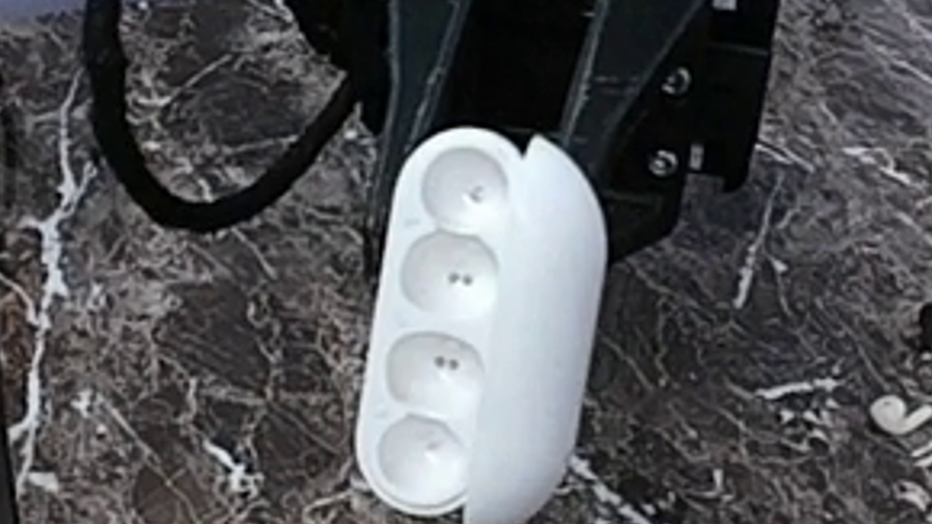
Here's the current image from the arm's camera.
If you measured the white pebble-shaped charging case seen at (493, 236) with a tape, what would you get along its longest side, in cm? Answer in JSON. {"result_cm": 6.2}
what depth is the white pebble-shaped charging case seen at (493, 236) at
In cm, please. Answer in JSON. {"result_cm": 18.2}
